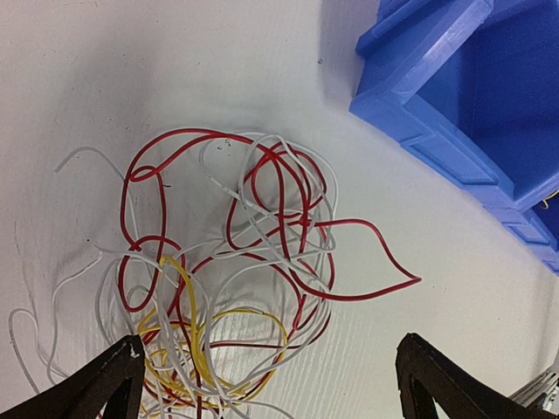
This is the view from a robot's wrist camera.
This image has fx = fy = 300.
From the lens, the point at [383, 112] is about 5.7 in away.
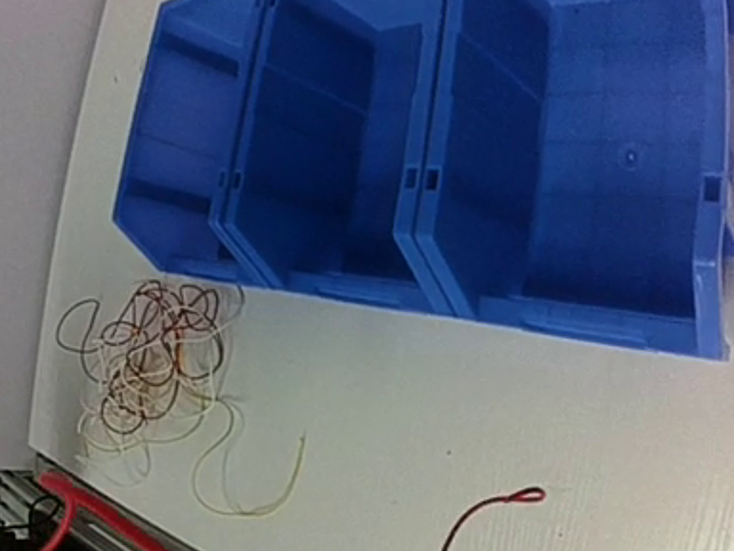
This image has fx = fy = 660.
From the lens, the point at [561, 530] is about 14.5 in away.
